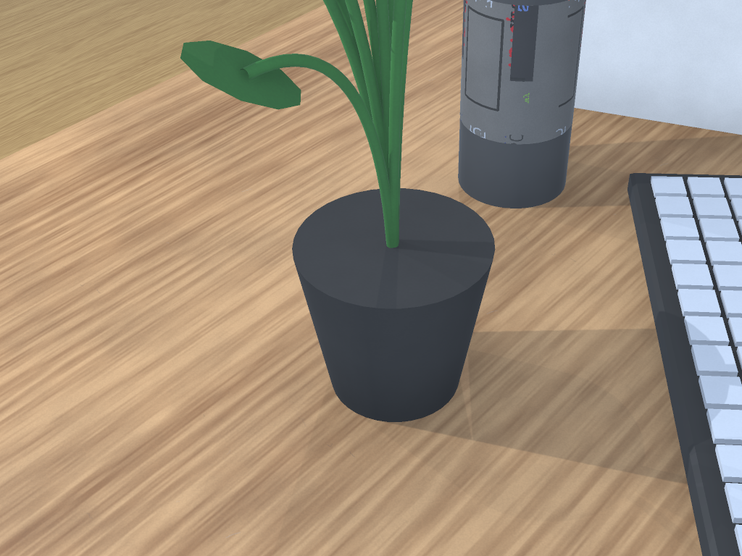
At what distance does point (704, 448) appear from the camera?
1.283 ft

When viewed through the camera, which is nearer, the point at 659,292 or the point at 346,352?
the point at 346,352

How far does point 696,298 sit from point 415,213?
0.455 ft

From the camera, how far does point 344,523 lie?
385 millimetres

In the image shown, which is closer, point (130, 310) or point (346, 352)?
point (346, 352)

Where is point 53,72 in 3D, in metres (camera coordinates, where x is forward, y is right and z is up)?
(2.261, -0.706, 0.458)

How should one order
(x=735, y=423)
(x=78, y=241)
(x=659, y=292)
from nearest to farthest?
(x=735, y=423), (x=659, y=292), (x=78, y=241)

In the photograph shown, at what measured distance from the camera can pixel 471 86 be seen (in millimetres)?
518

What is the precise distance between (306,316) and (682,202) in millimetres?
201

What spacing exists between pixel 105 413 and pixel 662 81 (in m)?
0.373

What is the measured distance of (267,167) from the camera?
1.921 ft

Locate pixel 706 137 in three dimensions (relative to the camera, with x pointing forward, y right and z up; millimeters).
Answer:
(599, 198, 83)

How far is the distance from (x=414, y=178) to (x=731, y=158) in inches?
7.17

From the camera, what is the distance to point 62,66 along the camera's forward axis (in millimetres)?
2283

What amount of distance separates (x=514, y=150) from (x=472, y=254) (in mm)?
145

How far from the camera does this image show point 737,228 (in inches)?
19.82

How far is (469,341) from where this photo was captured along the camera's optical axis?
1.367 ft

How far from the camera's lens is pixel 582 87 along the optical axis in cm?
62.1

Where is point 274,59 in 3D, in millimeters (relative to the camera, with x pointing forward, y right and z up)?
(304, -29, 65)

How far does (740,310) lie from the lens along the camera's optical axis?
17.70 inches

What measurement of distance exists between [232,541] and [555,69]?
274 millimetres

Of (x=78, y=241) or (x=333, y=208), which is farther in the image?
(x=78, y=241)

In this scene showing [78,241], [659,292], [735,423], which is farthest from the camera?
[78,241]
